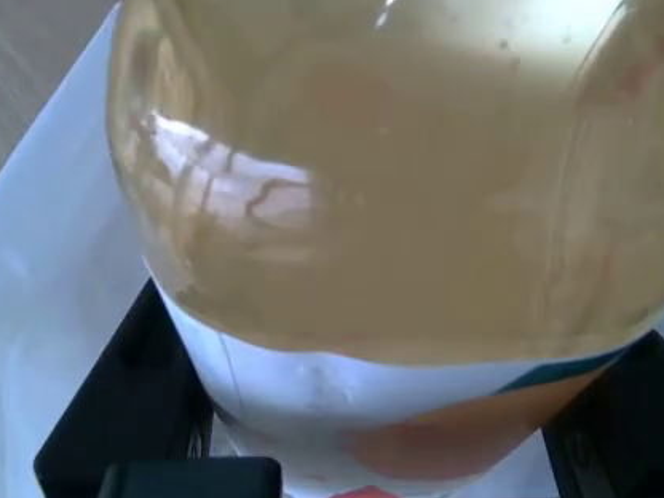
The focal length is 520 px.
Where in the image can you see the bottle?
[446,189]

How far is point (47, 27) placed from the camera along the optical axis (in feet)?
1.194

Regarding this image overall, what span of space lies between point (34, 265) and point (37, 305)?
2.4 cm

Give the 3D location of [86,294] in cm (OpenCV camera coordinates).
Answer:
(-11.2, 2.1, 23.4)

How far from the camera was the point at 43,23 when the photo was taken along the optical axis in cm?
36.7

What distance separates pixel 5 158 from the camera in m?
0.296

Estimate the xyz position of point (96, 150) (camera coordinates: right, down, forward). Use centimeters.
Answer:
(-13.1, -5.5, 28.3)

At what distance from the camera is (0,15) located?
0.389 m

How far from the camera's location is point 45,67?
338 millimetres

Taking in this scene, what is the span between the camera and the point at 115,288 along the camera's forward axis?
233 mm

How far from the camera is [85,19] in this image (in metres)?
0.358

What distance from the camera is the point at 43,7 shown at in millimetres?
380
